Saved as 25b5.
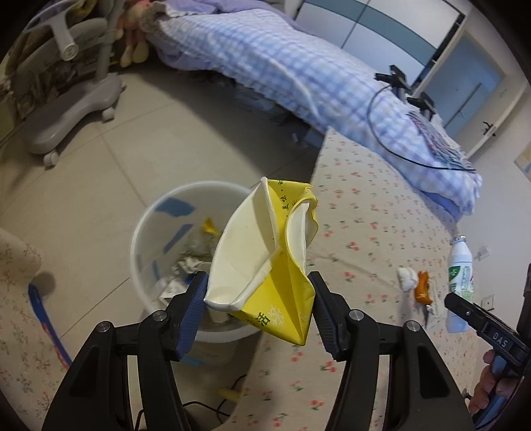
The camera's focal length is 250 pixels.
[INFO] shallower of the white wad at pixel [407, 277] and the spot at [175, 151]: the white wad at pixel [407, 277]
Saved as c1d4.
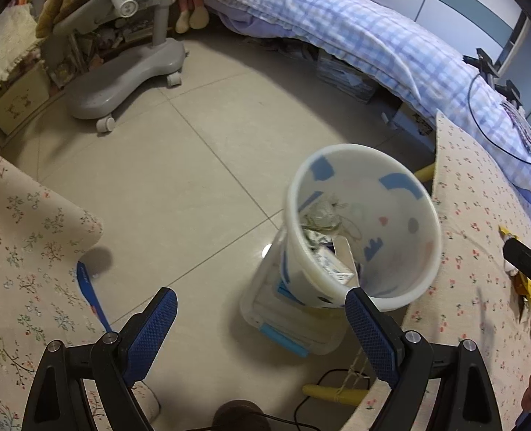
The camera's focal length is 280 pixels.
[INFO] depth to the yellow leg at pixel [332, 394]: 28.5 centimetres
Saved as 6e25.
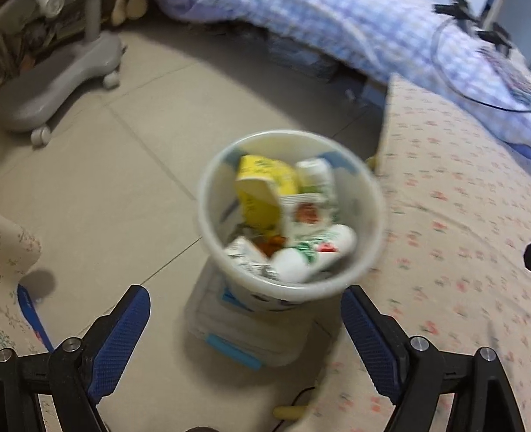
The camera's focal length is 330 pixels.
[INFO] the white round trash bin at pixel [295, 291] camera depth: 21.0 centimetres
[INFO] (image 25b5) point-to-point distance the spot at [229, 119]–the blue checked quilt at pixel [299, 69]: 43.1 centimetres
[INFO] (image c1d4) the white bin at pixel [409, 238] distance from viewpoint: 25.3 centimetres
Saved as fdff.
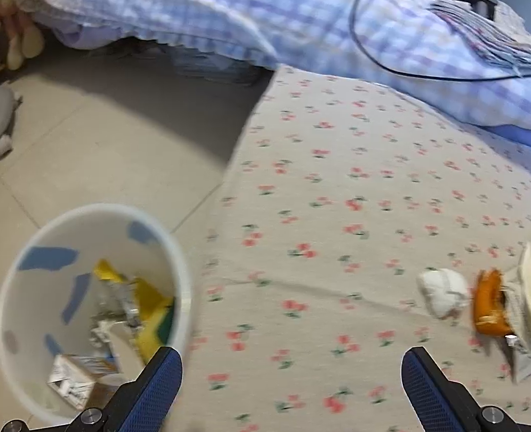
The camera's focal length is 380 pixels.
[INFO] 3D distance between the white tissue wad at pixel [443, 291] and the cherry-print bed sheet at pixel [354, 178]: 12.6 centimetres
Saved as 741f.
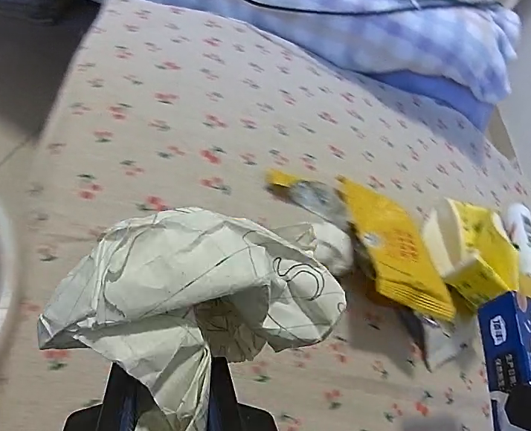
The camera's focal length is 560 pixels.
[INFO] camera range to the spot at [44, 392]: 18.1 centimetres
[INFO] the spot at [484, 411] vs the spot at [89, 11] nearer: the spot at [484, 411]
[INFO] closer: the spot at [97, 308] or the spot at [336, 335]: the spot at [97, 308]
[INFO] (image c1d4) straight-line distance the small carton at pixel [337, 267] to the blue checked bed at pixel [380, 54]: 59.6 centimetres
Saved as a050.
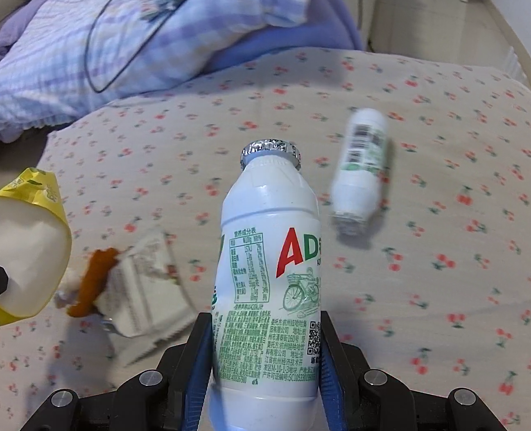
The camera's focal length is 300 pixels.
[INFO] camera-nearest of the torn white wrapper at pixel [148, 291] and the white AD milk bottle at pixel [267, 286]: the white AD milk bottle
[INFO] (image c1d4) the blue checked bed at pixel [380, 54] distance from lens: 44.8 centimetres
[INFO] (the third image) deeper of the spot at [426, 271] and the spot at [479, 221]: the spot at [479, 221]
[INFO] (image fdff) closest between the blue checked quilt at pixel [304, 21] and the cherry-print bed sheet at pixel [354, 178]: the cherry-print bed sheet
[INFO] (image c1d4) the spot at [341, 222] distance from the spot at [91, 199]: 62.9 centimetres
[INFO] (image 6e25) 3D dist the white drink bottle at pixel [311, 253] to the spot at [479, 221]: 23.0 centimetres
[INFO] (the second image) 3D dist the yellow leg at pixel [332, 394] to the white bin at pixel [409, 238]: 28.6 centimetres
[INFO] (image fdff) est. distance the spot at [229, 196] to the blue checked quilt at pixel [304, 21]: 36.9 centimetres
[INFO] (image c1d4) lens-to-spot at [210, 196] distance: 54.7 centimetres
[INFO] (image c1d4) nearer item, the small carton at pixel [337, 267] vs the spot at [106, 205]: the small carton at pixel [337, 267]
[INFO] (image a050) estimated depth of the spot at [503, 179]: 23.1 centimetres
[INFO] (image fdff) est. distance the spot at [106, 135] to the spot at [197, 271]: 70.0 centimetres
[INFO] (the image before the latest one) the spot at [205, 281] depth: 9.0 centimetres
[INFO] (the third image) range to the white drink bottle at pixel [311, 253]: 26.0 centimetres
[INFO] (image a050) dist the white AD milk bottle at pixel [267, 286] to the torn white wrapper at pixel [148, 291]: 18.1 centimetres
